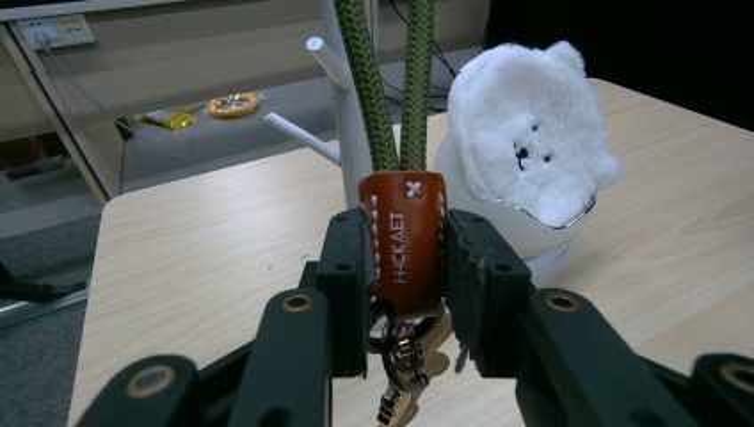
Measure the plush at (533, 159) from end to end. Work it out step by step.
Real size ~ 14.3 cm
Opposite edges: (493, 48), (558, 227)
Size in the image = sqrt((558 - 493)**2 + (227 - 48)**2) = 190 px
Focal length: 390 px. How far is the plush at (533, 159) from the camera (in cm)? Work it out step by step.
Depth = focal length * real size / size in the image = 390 * 14.3 / 190 = 29.4 cm
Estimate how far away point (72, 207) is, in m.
1.402
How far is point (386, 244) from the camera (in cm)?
9.8
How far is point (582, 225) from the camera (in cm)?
29.9
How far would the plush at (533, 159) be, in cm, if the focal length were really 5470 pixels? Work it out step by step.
Depth = focal length * real size / size in the image = 5470 * 14.3 / 190 = 411.7 cm
